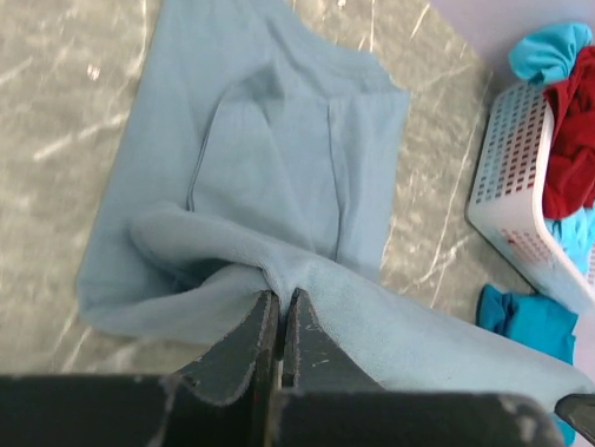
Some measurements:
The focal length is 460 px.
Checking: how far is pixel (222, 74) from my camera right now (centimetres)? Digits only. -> 34.2
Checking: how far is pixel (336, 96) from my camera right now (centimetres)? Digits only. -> 41.4
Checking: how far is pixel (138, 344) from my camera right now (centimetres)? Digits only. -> 29.6
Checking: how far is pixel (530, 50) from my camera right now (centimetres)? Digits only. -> 52.5
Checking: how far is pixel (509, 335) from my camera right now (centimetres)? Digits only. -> 53.0
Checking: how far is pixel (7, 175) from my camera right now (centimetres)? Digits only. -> 25.9
